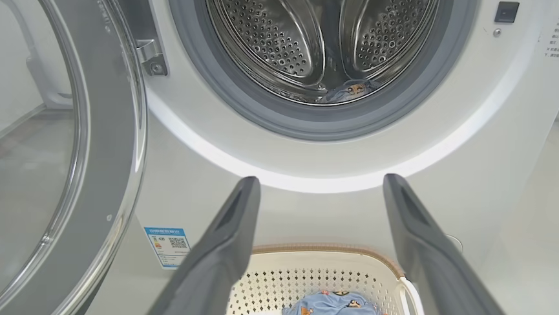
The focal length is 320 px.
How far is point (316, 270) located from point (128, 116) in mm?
359

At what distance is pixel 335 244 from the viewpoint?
0.512 m

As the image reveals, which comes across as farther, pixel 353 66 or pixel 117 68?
pixel 353 66

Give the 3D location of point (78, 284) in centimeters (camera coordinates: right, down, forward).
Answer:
(-11.9, 7.5, 20.0)

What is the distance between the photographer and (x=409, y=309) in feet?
1.276

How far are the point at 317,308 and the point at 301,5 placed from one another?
0.561 metres

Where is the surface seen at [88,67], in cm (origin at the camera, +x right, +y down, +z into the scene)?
(-14.2, -6.7, 25.1)

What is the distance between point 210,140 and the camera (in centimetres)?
44.7

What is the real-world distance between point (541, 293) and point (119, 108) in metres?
0.711

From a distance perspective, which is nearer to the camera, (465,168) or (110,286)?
(465,168)

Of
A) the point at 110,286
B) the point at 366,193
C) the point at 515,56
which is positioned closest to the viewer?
the point at 515,56

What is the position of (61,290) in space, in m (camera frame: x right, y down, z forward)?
(-0.131, 0.081, 0.204)

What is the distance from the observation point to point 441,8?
335 millimetres

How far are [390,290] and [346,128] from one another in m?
0.243

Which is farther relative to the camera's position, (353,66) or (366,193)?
(353,66)

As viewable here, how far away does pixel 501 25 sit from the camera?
1.040 ft

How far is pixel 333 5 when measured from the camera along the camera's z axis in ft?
2.046

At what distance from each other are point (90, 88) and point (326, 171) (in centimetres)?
29.4

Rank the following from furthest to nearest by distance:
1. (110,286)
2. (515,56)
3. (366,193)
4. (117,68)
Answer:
1. (110,286)
2. (366,193)
3. (515,56)
4. (117,68)

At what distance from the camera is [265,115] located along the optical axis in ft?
1.372

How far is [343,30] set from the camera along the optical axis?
2.121 ft

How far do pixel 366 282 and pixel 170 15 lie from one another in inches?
17.55

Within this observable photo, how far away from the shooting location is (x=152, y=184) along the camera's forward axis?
47.5 centimetres
